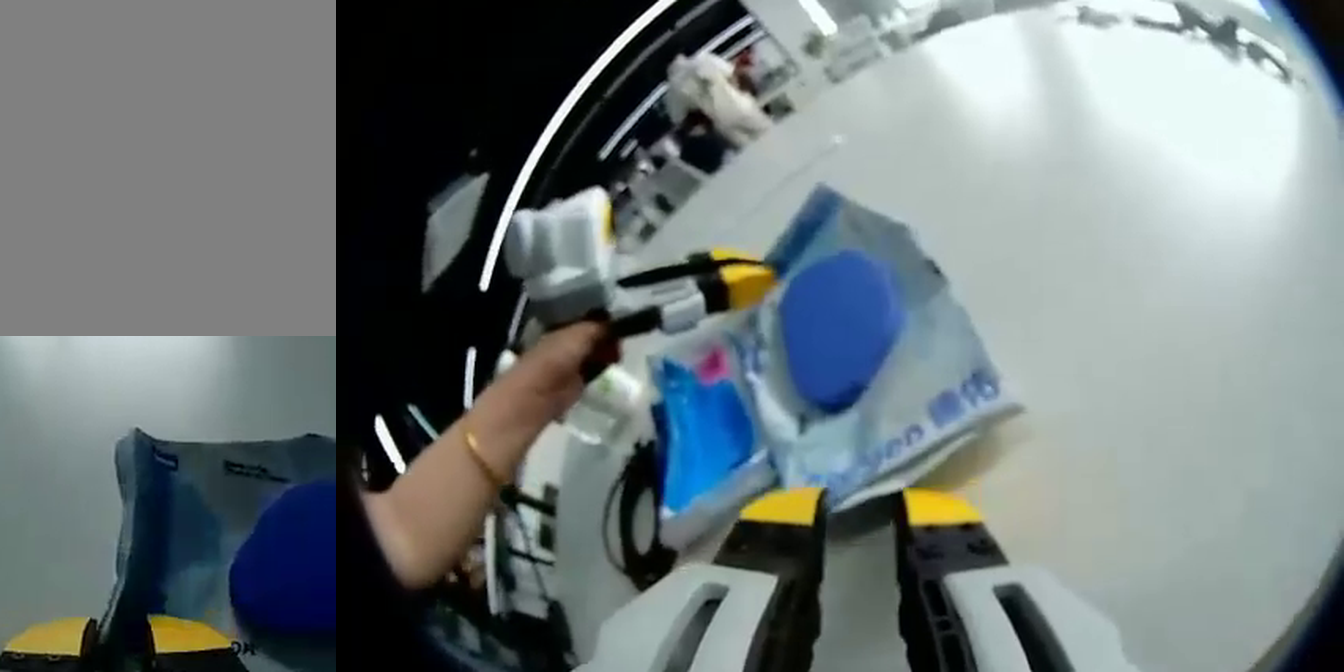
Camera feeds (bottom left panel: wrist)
How far is point (x=192, y=371) from where the picture was taken?
About 261mm
What's the distance between the packet near (x=321, y=558) and the white worktop near (x=39, y=391)?
About 237mm
What's the 3D distance point (x=210, y=649) to point (x=185, y=364)?
About 233mm
camera to point (x=150, y=636) distance pls
About 103mm
Is the gap between the camera and the packet near (x=321, y=558) smaller than 80mm? (Y/N)
N
Estimate, in the real 3D scene, the distance from point (x=192, y=371) to point (x=74, y=489).
About 140mm
